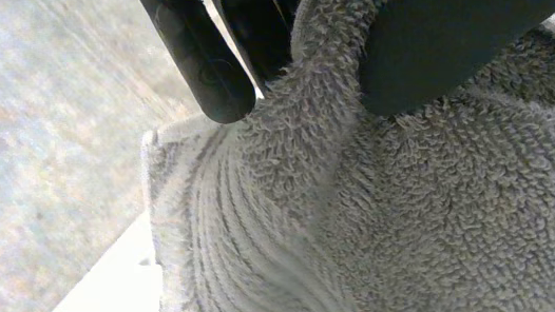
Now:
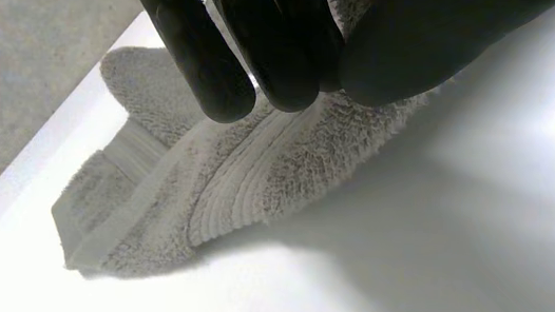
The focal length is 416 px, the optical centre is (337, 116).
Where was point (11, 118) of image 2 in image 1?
[43, 280]
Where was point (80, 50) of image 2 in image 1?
[128, 200]
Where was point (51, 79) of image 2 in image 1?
[93, 233]
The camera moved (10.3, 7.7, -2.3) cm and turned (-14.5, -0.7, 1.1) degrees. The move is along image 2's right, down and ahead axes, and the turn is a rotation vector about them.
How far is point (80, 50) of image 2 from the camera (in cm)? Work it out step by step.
In image 1: (128, 200)
Lens distortion: small
Corrected for the turn = (128, 200) rotated by (14.5, 0.7, -1.1) degrees = (139, 97)
Disparity in x = 139 - 80 = 59 px
Pixels from centre = 139 - 337 = -198 px
Depth = (focal length * move right - pixels from centre * move ahead) / disparity = (416 * 10.3 - (-198) * (-2.3)) / 59 = (4284.8 - 455.4) / 59 = 3829.4 / 59 = 64.9 cm
